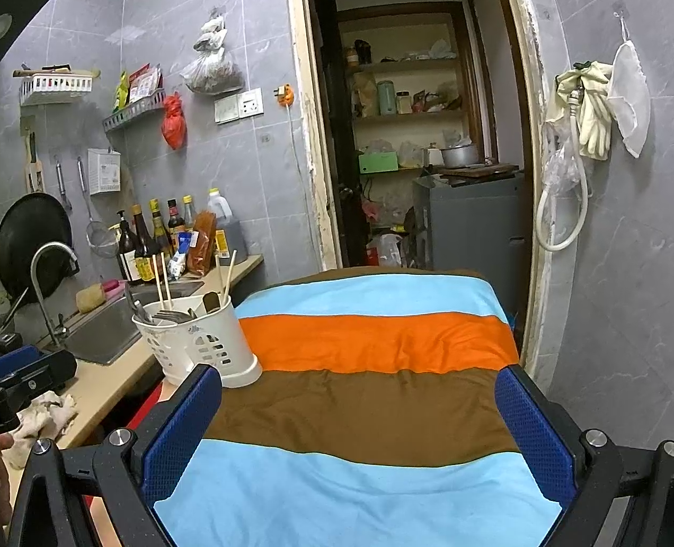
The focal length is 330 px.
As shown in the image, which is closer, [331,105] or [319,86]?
[319,86]

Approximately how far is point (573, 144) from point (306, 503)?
0.935 m

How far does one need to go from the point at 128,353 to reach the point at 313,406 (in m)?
0.441

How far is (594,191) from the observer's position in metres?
0.695

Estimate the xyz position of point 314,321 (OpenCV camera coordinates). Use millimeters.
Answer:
(-41, 86, 583)

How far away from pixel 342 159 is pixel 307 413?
160.8cm

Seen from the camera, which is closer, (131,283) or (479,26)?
(131,283)

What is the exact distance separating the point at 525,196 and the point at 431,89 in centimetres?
139.1

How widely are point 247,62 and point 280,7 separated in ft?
0.720

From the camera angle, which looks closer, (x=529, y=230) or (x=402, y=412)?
(x=402, y=412)

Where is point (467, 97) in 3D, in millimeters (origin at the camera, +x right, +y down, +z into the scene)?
(846, -1171, 1810)

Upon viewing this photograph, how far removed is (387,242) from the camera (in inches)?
78.39

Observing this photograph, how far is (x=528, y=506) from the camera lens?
19.7cm

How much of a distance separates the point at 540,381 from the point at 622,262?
674 millimetres

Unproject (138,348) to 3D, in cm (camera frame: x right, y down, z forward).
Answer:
(-41.9, 15.5, 57.9)

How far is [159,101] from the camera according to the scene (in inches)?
35.20

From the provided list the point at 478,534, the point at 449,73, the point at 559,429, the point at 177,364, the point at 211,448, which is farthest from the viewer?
the point at 449,73

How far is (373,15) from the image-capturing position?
5.447 ft

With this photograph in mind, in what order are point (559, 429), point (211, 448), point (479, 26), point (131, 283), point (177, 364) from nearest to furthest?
point (559, 429), point (211, 448), point (177, 364), point (131, 283), point (479, 26)

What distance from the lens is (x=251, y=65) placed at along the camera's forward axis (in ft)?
2.813

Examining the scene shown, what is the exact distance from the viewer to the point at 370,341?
1.664 ft

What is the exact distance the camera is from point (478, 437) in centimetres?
29.5

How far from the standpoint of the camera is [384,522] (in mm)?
219
